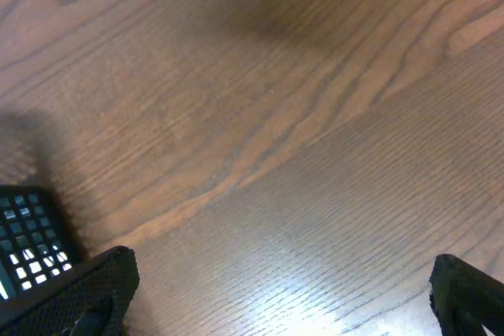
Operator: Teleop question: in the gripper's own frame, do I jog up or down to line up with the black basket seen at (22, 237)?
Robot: down
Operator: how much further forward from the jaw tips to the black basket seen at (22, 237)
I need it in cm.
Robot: roughly 13.5 cm
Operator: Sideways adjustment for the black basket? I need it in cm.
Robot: left by 21.6 cm
